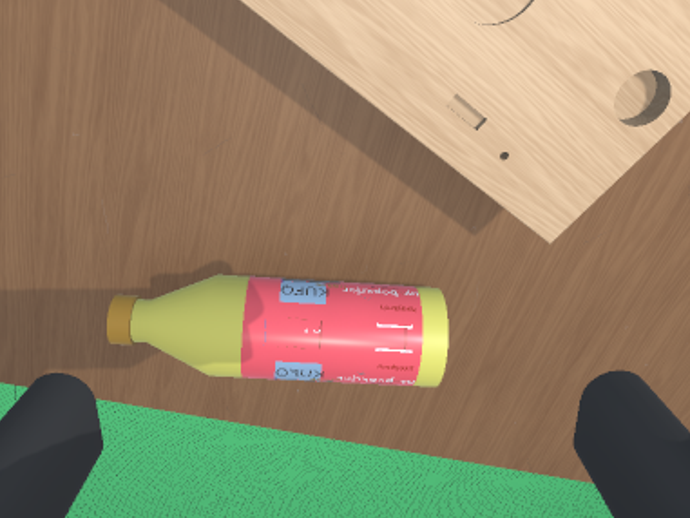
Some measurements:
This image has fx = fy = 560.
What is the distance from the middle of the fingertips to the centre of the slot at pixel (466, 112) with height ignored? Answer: 6.9 centimetres
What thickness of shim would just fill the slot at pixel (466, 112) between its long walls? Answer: 0.7 centimetres
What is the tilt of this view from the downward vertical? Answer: 30°
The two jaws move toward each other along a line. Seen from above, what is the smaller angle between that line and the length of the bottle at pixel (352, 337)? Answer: 5°
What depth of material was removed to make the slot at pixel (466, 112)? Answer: 0.4 centimetres
